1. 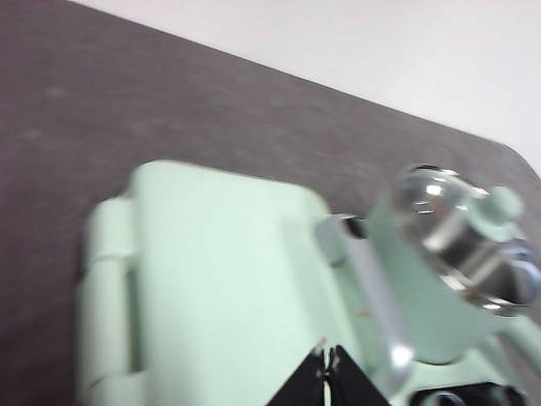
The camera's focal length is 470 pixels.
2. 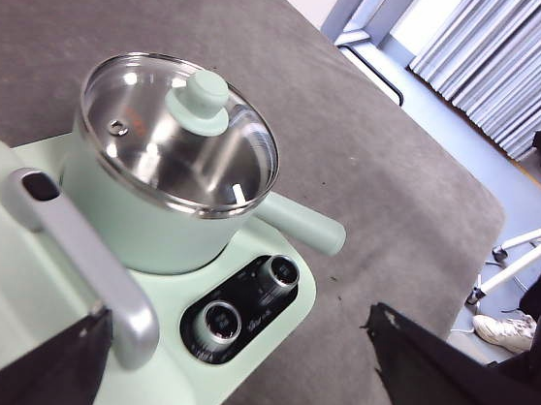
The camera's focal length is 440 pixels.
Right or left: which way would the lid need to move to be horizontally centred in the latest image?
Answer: Right
